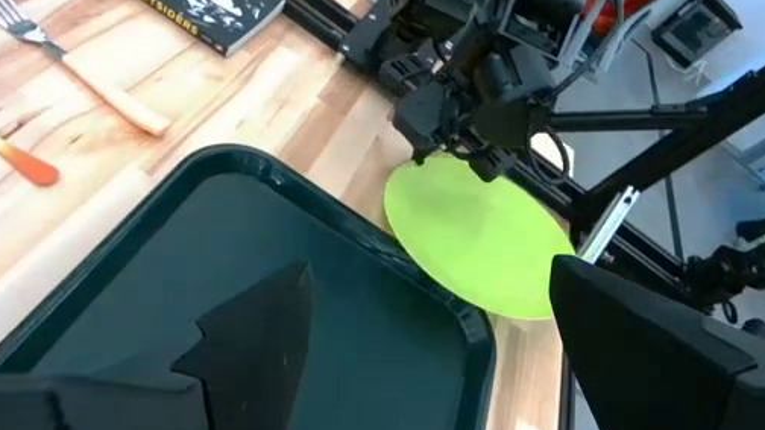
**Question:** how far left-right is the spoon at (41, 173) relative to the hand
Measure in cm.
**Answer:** Left 28.0 cm

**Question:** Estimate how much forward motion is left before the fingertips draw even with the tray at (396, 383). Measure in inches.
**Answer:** 10.2 in

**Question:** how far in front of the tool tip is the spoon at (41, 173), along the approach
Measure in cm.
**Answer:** 26.5 cm

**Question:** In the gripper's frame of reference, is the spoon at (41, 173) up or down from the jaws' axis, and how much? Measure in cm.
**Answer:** Down 6.0 cm

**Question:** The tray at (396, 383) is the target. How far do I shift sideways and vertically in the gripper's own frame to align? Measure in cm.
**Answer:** Left 0.1 cm / down 25.5 cm

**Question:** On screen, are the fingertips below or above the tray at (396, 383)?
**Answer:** Above

